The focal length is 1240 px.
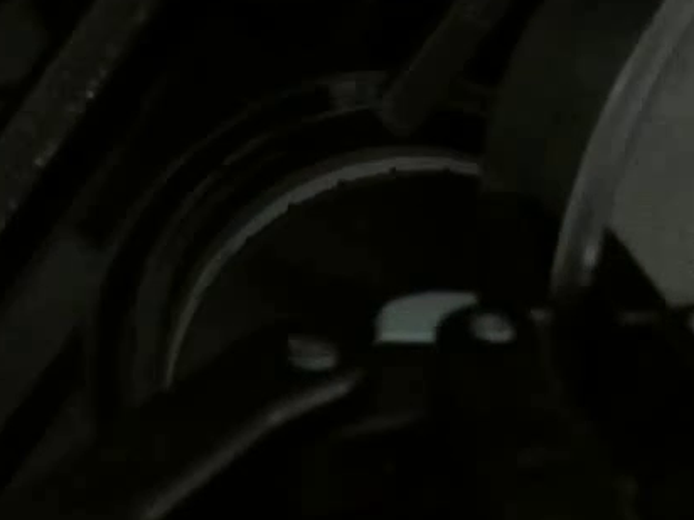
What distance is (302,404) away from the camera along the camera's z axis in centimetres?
11.4

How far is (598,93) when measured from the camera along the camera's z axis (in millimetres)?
149

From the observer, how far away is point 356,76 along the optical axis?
0.281 metres

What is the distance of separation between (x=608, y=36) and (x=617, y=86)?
0.037ft

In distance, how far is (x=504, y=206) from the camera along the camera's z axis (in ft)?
0.527

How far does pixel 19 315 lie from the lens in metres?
0.277

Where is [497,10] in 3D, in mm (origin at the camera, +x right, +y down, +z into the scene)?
(26, -44, 214)

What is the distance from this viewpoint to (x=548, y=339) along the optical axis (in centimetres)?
12.8

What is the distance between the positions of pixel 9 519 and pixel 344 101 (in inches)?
7.45

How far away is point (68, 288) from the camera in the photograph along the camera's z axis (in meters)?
0.278

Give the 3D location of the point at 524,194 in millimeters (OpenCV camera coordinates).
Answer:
(24, -9, 165)

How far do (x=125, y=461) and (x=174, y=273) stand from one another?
168 millimetres

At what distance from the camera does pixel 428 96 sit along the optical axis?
0.711ft

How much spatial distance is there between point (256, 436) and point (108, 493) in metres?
0.014

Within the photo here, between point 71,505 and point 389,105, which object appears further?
point 389,105

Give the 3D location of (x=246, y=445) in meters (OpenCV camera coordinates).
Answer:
(-0.009, 0.016, 0.108)

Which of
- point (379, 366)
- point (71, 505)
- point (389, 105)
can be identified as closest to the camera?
point (71, 505)

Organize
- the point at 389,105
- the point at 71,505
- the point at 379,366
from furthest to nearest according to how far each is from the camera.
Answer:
the point at 389,105 > the point at 379,366 > the point at 71,505

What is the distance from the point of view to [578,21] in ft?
0.549

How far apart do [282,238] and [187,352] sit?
0.032m

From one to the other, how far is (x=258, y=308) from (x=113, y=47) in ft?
0.285

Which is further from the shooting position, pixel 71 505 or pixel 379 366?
pixel 379 366
